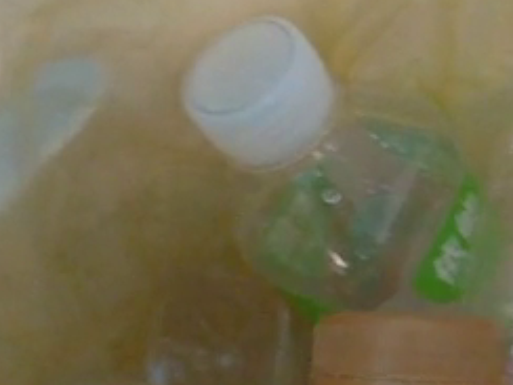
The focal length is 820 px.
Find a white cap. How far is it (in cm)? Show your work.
Pixel: (261, 95)
Opposite edges: (219, 39), (304, 152)
Apparent span = √((304 − 219)² + (152 − 39)²) = 141 px
Physical span ≈ 3.3 cm
Depth = focal length × physical span / apparent span = 820 × 3.3 / 141 = 19.2 cm
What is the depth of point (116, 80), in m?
0.185
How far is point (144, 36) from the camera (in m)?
0.180
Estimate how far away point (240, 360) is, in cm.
27.1
